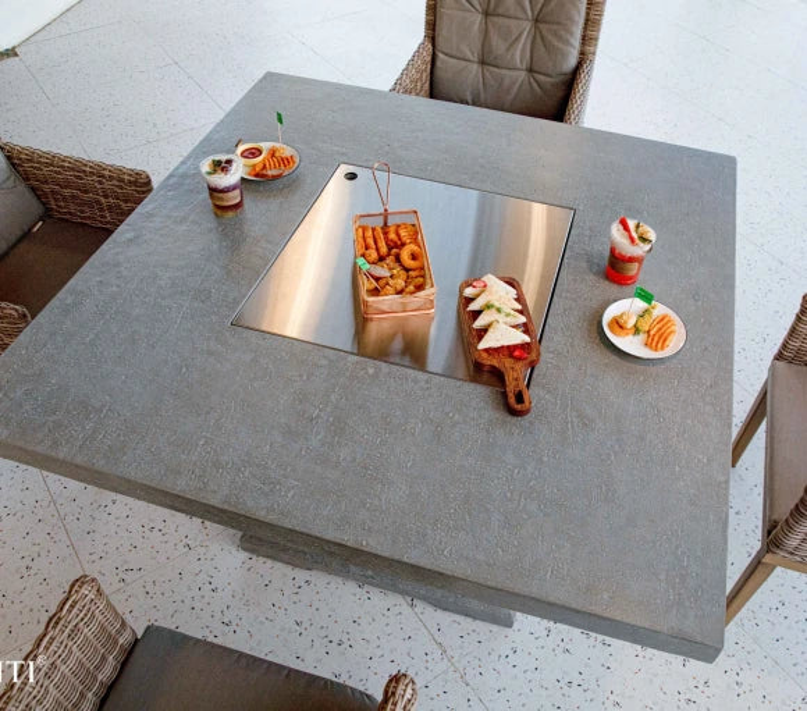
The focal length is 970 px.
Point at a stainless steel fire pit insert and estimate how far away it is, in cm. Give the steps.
Location: (452, 253)
Opposite edges: (241, 306), (566, 237)
Apparent size = sqrt((566 - 241)^2 + (306 - 237)^2) = 332 px
True size ≈ 61.1 cm
Distance = focal length * true size / apparent size = 970 * 61.1 / 332 = 178.5 cm
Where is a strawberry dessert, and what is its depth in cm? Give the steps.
Location: (628, 249)
Opposite edges: (619, 283), (636, 220)
Apparent size = sqrt((636 - 619)^2 + (283 - 220)^2) = 65 px
True size ≈ 11.4 cm
Distance = focal length * true size / apparent size = 970 * 11.4 / 65 = 170.1 cm
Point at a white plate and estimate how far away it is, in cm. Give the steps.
Location: (639, 340)
Opposite edges: (603, 317), (682, 344)
Apparent size = sqrt((682 - 603)^2 + (344 - 317)^2) = 83 px
True size ≈ 14.0 cm
Distance = focal length * true size / apparent size = 970 * 14.0 / 83 = 163.6 cm
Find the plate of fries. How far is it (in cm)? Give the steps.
Location: (273, 163)
Opposite edges: (244, 176), (297, 152)
Apparent size = sqrt((297 - 244)^2 + (176 - 152)^2) = 58 px
True size ≈ 11.6 cm
Distance = focal length * true size / apparent size = 970 * 11.6 / 58 = 194.0 cm
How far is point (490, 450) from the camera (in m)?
1.498
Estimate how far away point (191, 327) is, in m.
1.649
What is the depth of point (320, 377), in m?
1.585
